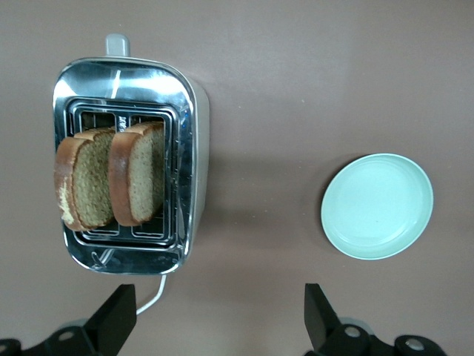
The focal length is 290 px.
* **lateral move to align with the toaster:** 11 cm left
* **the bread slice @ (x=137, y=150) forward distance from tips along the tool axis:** 13 cm
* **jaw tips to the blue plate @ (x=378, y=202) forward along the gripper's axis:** 35 cm
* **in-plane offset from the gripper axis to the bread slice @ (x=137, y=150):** 9 cm left; 8 cm up
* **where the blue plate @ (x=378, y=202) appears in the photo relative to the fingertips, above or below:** above
